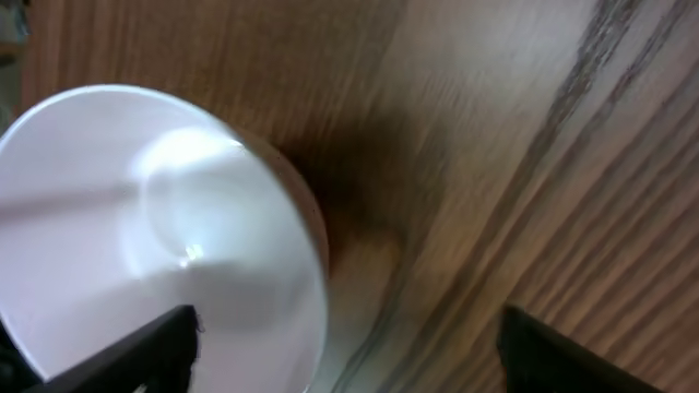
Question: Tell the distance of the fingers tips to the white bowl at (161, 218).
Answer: 108 millimeters

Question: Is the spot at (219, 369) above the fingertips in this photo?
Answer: no

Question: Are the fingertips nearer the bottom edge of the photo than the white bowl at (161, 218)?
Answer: yes

